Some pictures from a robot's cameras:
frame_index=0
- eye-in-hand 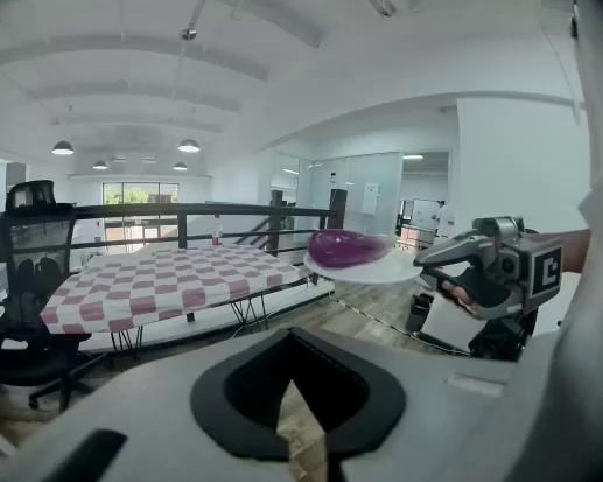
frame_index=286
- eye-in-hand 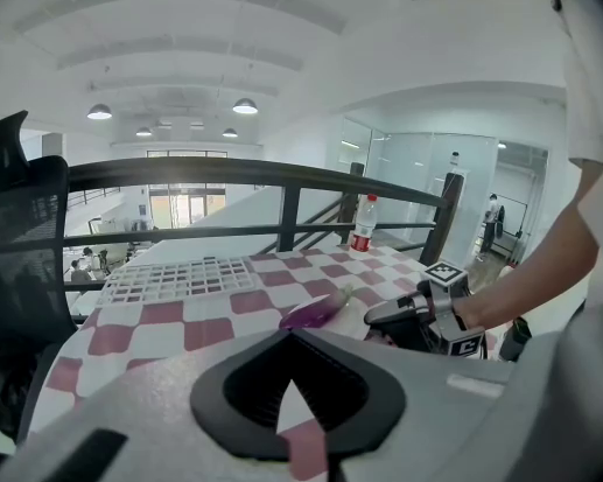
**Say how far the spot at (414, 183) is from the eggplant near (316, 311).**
It comes to 435 centimetres.

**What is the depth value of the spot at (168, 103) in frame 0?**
The camera is 301 centimetres from the spot at (168, 103) in frame 0.

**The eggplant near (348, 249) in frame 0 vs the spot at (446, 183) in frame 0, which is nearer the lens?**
The eggplant near (348, 249) in frame 0 is nearer the lens.

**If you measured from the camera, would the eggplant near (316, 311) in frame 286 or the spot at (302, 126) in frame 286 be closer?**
Going with the eggplant near (316, 311) in frame 286.

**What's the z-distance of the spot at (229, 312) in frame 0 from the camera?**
It's about 147 centimetres away.

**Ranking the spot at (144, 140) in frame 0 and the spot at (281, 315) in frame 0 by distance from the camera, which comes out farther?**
The spot at (144, 140) in frame 0 is farther.

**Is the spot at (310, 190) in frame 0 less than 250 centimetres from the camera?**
No.

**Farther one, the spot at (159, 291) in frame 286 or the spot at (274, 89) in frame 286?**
The spot at (274, 89) in frame 286, I'd say.

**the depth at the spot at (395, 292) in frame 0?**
It's 250 centimetres away.

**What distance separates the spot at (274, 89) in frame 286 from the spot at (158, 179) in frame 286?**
The distance is about 506 centimetres.

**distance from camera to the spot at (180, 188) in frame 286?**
It's 446 centimetres away.

